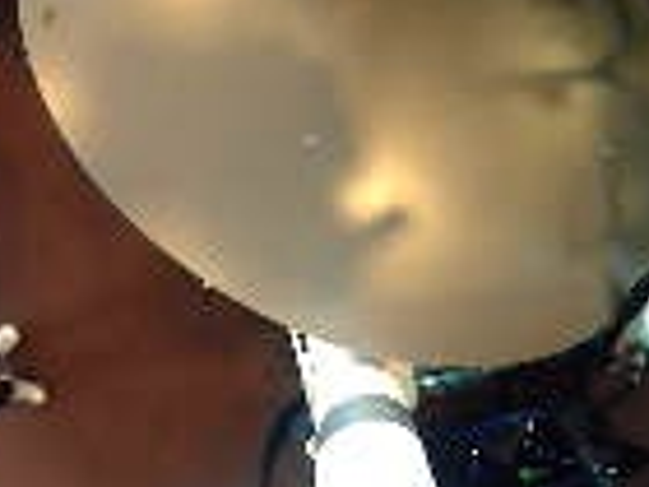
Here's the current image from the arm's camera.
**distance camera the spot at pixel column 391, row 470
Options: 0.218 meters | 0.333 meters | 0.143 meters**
0.218 meters

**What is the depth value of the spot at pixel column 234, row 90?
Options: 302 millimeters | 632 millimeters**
302 millimeters

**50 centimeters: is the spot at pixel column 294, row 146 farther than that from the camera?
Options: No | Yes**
No

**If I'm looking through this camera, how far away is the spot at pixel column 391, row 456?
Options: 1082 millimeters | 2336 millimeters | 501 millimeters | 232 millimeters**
232 millimeters

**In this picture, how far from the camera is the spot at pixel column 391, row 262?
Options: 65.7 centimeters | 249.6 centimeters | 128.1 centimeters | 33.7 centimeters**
33.7 centimeters

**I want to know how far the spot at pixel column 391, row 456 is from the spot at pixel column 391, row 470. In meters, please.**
0.014 meters

